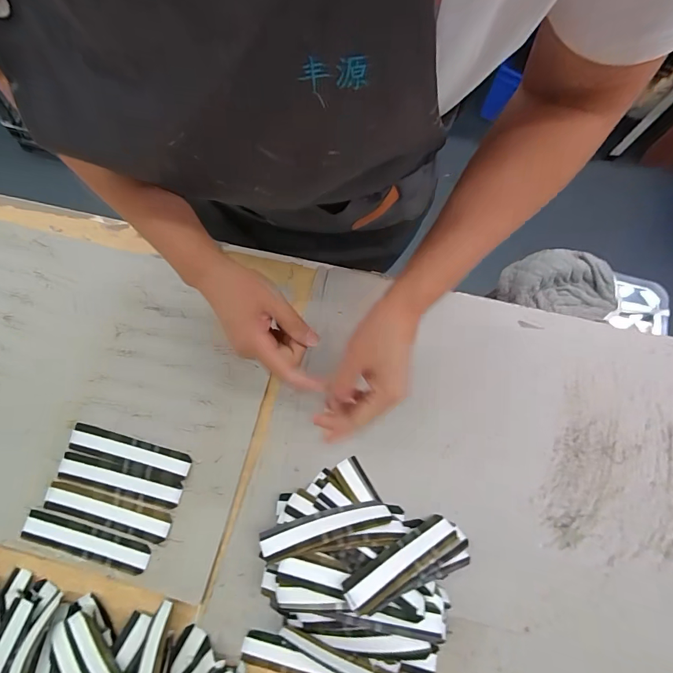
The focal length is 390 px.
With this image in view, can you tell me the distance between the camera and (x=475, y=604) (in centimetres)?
40.6

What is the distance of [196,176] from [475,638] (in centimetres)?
51.5

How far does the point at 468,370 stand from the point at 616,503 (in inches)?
8.49

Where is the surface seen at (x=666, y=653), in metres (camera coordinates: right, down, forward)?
(0.336, 0.326, 0.399)

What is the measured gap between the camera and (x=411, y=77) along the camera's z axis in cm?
20.7

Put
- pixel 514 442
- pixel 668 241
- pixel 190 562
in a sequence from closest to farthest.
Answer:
pixel 190 562
pixel 514 442
pixel 668 241

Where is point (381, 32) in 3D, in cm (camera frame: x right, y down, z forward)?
(2.0, -14.0, 19.1)

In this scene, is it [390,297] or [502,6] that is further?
[390,297]

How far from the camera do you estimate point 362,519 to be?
401 mm

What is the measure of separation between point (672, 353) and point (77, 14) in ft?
2.106

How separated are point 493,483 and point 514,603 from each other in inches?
4.79

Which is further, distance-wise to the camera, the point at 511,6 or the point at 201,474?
the point at 201,474

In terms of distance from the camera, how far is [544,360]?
490 mm

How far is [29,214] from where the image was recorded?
0.496 metres

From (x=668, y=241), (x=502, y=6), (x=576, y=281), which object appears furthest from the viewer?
(x=668, y=241)

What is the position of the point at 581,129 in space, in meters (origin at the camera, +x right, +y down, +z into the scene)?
(0.176, -0.148, 0.302)

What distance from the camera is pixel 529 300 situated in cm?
81.3

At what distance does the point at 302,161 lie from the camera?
27.3 cm

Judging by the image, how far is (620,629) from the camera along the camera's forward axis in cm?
40.3

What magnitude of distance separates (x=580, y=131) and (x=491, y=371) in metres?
0.266

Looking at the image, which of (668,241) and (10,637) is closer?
(10,637)

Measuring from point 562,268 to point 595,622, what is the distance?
0.631 metres

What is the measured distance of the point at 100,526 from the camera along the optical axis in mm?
397
